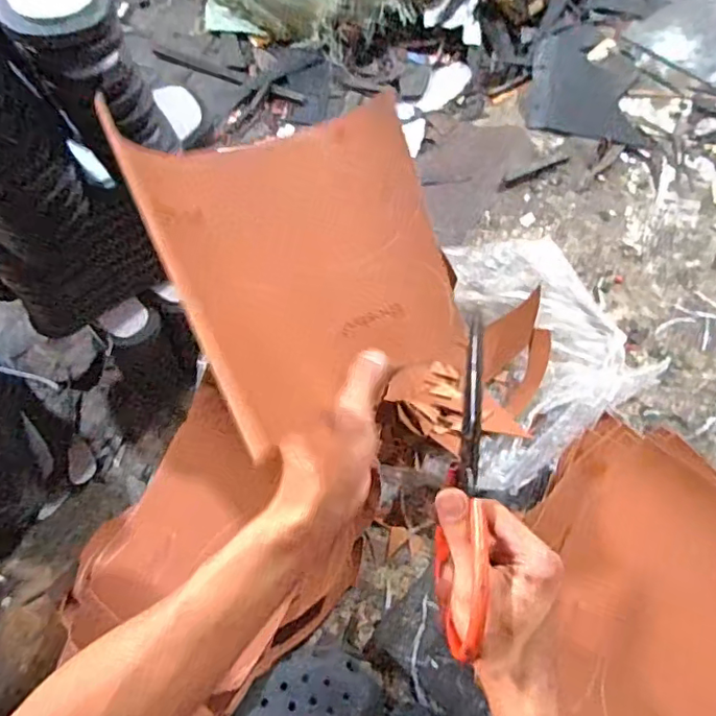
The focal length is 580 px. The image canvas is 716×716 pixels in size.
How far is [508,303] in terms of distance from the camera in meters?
0.697

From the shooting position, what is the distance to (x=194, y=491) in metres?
0.614

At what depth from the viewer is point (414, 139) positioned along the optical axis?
0.861m

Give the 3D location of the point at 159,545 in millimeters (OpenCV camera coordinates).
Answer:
(-200, 188, 584)

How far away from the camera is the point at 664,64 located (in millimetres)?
878

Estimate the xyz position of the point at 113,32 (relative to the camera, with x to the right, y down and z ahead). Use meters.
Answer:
(-0.161, -0.214, 0.382)

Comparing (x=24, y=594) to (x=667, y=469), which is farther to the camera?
(x=24, y=594)

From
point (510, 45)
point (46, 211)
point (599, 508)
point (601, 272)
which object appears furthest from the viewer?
point (510, 45)

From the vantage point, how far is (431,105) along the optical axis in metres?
0.914

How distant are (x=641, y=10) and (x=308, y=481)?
967 millimetres

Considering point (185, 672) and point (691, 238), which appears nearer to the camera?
point (185, 672)

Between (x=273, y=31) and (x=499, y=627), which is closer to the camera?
(x=499, y=627)

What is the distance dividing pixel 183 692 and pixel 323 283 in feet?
0.859

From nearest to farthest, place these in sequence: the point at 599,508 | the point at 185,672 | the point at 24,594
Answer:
the point at 185,672
the point at 599,508
the point at 24,594

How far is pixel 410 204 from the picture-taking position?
0.415 m

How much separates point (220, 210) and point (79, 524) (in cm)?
50.0

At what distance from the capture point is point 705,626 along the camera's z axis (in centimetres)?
50.0

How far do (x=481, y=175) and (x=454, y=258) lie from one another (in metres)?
0.173

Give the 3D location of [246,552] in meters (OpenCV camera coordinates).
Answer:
(-0.066, 0.116, 0.345)

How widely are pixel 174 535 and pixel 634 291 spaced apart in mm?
623

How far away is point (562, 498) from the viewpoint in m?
0.551

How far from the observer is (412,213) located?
416mm

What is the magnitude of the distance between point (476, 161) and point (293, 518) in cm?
64.1
